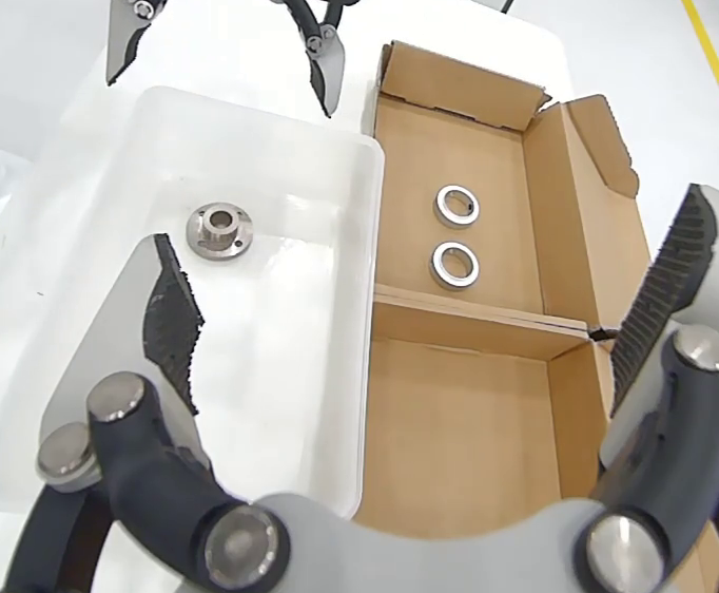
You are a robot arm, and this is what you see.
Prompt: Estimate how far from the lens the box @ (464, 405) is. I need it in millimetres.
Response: 464 millimetres

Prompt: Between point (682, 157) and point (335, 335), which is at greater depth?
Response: Point (682, 157)

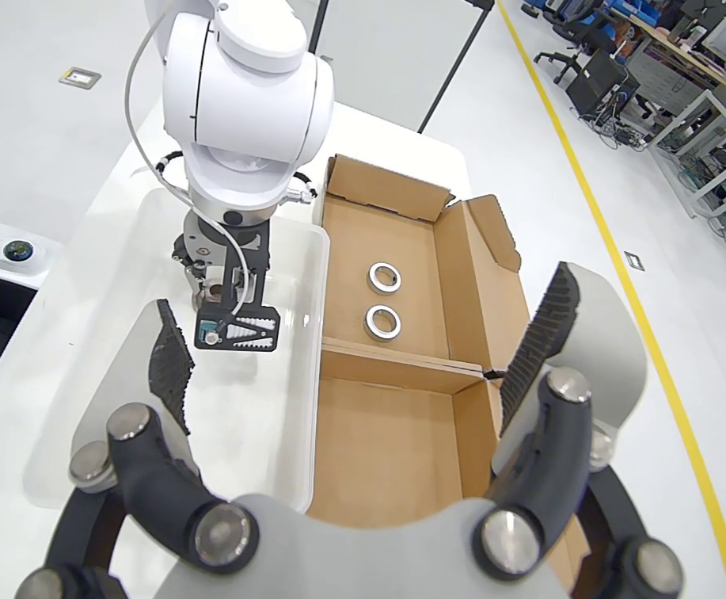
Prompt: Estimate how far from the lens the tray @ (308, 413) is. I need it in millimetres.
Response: 342 millimetres

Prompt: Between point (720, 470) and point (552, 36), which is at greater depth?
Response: Point (552, 36)

